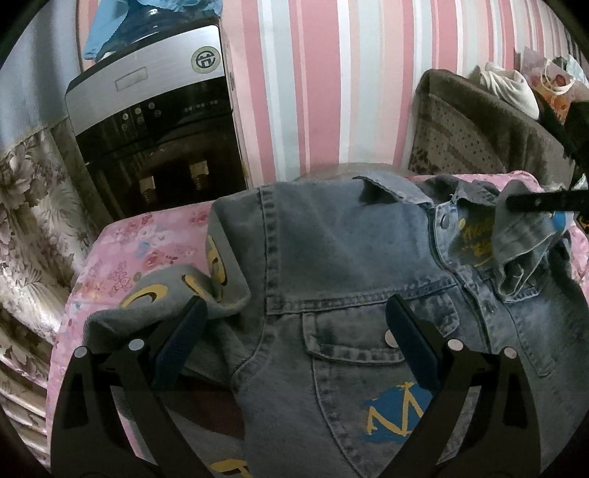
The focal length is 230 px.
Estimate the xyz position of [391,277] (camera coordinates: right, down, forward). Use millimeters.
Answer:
(85, 37, 186)

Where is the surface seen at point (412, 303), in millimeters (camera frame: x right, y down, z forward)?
(101, 58, 170)

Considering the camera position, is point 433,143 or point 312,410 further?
point 433,143

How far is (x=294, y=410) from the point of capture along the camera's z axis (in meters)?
0.108

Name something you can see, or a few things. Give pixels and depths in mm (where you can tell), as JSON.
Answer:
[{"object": "water dispenser", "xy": [154, 121]}, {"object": "pink floral cloth", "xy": [122, 253], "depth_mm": 244}, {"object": "striped pink wall", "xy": [313, 81], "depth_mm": 581}, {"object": "blue cloth", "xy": [110, 33]}, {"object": "grey-blue denim jacket", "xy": [331, 250], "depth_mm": 188}, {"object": "grey sleeve", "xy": [154, 298], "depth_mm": 103}]

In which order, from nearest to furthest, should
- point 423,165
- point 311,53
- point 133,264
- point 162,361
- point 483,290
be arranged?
point 162,361 < point 483,290 < point 133,264 < point 311,53 < point 423,165

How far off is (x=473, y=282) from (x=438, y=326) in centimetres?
6.1

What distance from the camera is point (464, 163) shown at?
548 millimetres

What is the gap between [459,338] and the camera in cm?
13.2

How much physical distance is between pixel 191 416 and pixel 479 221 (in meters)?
0.349

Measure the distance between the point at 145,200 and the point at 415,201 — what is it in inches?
21.33

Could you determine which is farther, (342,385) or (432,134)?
(432,134)

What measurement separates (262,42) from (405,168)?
732 mm

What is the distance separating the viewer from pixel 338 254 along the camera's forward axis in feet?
0.619

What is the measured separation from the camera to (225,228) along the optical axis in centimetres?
16.9

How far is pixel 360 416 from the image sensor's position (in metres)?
0.106

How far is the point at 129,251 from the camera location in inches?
9.74

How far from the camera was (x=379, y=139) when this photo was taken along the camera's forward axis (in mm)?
751
